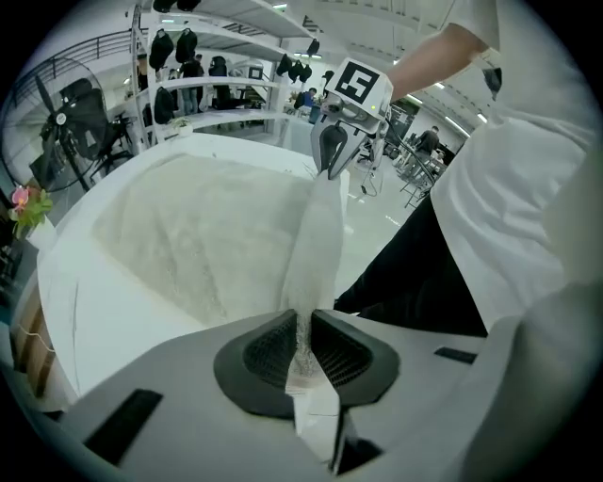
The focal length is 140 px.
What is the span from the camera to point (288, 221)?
22.4 cm

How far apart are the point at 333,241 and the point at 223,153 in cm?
38.8

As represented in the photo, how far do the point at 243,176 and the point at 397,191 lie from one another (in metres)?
3.141

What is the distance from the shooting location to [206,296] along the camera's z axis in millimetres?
132

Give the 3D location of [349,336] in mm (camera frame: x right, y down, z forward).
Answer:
(25, 51, 66)

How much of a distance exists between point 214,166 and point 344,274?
44.02 inches

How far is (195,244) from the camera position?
0.538 ft

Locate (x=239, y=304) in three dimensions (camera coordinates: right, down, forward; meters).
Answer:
(-0.067, 0.068, 0.137)

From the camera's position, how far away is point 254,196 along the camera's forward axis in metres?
0.244

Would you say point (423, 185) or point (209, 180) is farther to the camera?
point (423, 185)

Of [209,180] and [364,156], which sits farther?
[364,156]

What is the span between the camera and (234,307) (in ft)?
0.439

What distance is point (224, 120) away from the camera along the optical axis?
101.2cm

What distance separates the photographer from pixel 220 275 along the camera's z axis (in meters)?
0.150

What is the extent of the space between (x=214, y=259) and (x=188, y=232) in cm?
6.4

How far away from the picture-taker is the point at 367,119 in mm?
174

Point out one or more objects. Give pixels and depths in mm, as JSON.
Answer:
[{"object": "towel", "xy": [203, 227], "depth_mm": 182}]

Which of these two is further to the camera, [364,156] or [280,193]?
[364,156]
